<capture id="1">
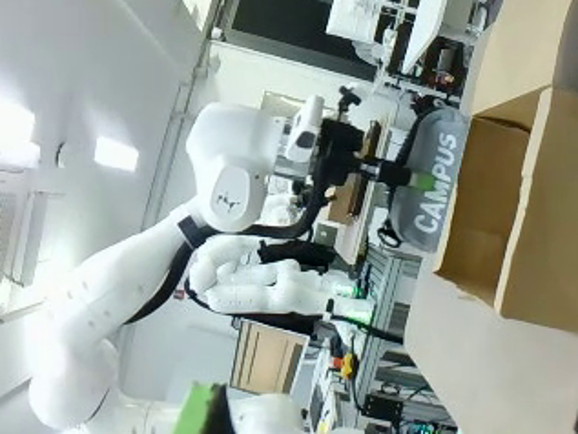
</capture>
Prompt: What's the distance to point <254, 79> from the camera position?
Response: 19 ft.

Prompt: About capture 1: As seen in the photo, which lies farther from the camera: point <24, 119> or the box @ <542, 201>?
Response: Point <24, 119>.

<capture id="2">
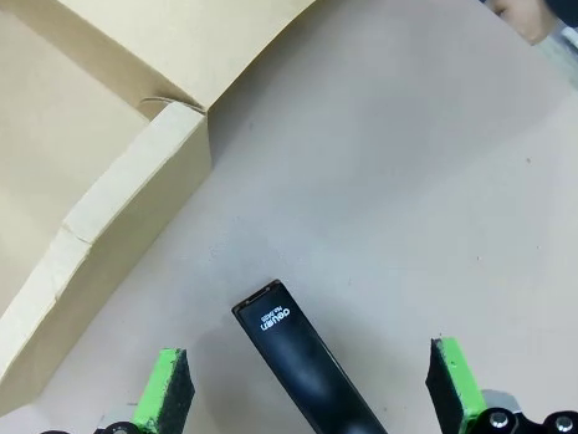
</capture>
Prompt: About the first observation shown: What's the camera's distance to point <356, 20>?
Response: 16 ft.

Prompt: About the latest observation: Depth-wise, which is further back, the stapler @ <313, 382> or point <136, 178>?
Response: The stapler @ <313, 382>.

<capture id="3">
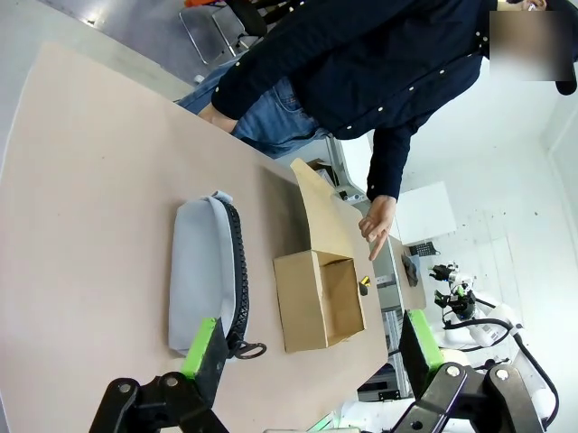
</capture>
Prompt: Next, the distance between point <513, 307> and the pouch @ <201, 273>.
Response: 11 ft.

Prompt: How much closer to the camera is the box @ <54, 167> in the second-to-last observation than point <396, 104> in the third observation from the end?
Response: 17 ft.

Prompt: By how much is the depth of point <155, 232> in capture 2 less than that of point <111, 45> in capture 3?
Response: 4 ft.

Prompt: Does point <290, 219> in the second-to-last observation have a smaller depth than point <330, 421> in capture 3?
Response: Yes.

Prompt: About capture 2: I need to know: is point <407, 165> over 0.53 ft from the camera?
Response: Yes.

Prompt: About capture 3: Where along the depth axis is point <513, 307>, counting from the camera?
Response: 9 ft.

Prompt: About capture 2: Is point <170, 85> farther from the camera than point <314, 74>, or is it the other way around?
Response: Point <314, 74>.

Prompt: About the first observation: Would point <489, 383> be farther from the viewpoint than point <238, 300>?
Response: No.

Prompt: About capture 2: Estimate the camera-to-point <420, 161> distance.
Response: 1 ft.

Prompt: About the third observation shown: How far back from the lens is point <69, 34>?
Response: 4 ft.

